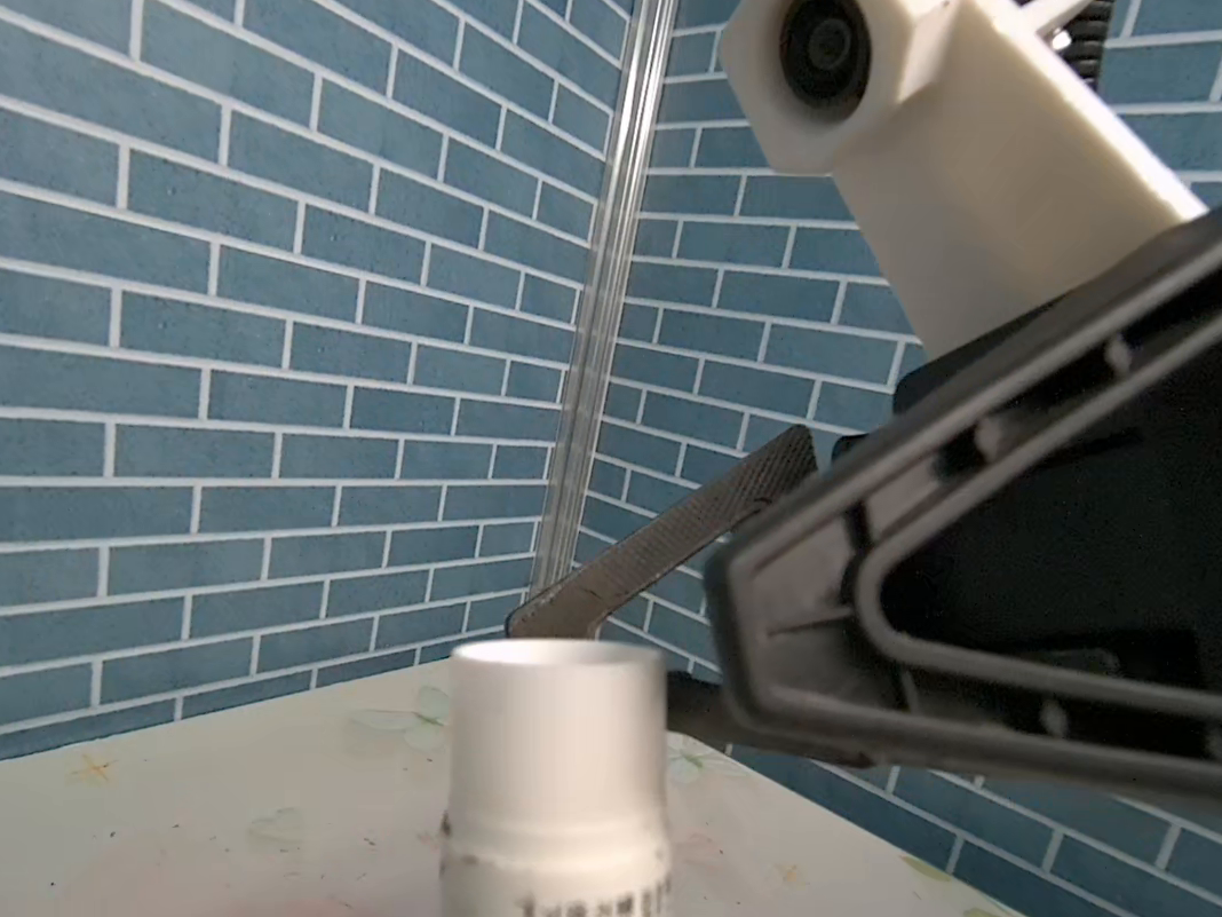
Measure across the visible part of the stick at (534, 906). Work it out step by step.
Physical size ~ 2.3 cm
Edge pixels: (439, 906), (669, 906)
Apparent size = 669 - 439 = 230 px
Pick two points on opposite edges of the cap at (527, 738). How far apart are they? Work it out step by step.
Physical size ~ 2.2 cm
Edge pixels: (451, 737), (663, 740)
Apparent size = sqrt((663 - 451)**2 + (740 - 737)**2) = 212 px
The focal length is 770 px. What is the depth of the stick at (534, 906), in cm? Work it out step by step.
Depth = focal length * physical size / apparent size = 770 * 2.3 / 230 = 7.7 cm
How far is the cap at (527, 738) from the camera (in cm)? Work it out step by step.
Depth = focal length * physical size / apparent size = 770 * 2.2 / 212 = 8.0 cm
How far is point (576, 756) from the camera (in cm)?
7.4
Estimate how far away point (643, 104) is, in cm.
78.1
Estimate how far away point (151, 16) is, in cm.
47.2
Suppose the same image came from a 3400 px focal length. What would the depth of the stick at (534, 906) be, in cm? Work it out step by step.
Depth = focal length * physical size / apparent size = 3400 * 2.3 / 230 = 34.0 cm
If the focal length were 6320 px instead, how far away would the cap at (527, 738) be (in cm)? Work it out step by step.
Depth = focal length * physical size / apparent size = 6320 * 2.2 / 212 = 65.6 cm
